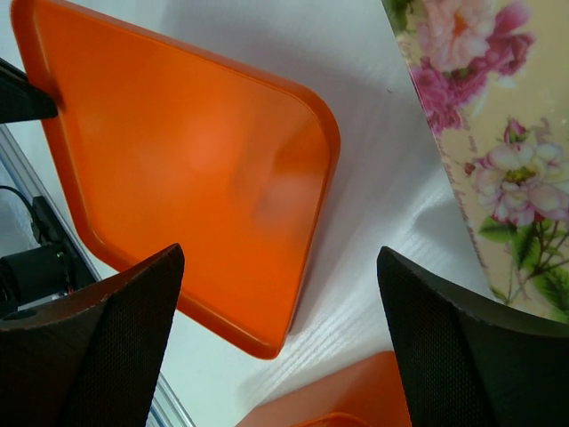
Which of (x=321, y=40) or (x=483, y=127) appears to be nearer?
(x=483, y=127)

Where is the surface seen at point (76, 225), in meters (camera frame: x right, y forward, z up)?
(-0.162, 0.269, -0.010)

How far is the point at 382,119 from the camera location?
0.161 m

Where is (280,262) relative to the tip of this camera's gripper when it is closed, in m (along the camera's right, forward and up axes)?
(0.000, 0.045, -0.010)

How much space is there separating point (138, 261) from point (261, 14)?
0.196 meters

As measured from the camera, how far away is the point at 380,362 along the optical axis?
0.183m

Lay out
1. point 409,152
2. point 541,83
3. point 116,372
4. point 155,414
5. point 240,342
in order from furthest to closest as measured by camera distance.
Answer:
point 155,414, point 240,342, point 409,152, point 541,83, point 116,372

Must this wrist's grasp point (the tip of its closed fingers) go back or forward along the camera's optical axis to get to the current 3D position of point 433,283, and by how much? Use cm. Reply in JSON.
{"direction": "back", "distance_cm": 4.7}

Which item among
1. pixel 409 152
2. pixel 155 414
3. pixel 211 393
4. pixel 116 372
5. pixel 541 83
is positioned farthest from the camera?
pixel 155 414

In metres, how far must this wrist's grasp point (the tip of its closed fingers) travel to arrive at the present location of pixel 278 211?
0.033

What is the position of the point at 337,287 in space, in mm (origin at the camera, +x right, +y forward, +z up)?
(30, 200, -43)

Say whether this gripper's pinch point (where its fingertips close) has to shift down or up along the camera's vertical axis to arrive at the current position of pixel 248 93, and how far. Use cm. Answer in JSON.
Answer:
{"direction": "up", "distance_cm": 6.9}

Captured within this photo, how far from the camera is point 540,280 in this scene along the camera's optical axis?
0.135 metres

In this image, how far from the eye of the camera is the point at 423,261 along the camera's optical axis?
165 mm

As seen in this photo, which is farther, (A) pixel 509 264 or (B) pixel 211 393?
(B) pixel 211 393

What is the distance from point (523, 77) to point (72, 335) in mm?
158

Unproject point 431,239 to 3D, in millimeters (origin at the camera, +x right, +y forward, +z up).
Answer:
(67, 160, -12)

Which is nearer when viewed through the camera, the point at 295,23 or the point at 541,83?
the point at 541,83

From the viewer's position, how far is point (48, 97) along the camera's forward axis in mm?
203

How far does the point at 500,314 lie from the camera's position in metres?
0.079

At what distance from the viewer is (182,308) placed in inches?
10.24

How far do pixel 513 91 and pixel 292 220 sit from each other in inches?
4.14

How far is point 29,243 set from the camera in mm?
542

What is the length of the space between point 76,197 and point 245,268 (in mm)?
145

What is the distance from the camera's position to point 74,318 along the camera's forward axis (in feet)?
0.243

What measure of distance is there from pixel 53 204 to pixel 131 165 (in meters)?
0.316

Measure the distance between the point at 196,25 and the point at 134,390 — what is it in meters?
0.207
